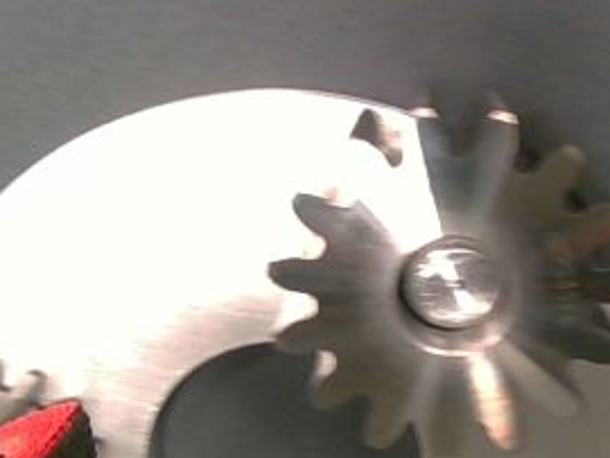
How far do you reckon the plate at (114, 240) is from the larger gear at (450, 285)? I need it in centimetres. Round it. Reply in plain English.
The plate at (114, 240) and the larger gear at (450, 285) sit about 6 cm from each other.

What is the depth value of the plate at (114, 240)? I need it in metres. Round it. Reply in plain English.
Relative to the camera, the plate at (114, 240) sits at a depth of 0.15 m.

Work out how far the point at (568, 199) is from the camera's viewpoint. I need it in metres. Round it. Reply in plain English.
The z-distance from the camera to the point at (568, 199) is 0.11 m.

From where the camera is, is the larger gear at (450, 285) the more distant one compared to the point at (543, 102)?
no

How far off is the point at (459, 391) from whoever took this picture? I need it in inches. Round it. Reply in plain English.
In this image, the depth of the point at (459, 391) is roughly 5 in.

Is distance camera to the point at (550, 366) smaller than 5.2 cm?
no

